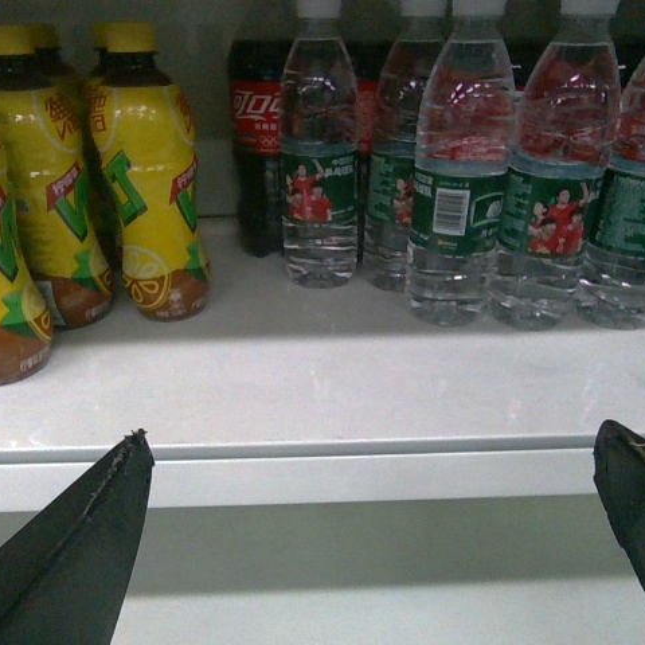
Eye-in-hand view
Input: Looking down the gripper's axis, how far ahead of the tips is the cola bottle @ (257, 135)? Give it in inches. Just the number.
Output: 16.0
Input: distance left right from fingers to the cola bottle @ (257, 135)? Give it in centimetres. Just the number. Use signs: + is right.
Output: -6.0
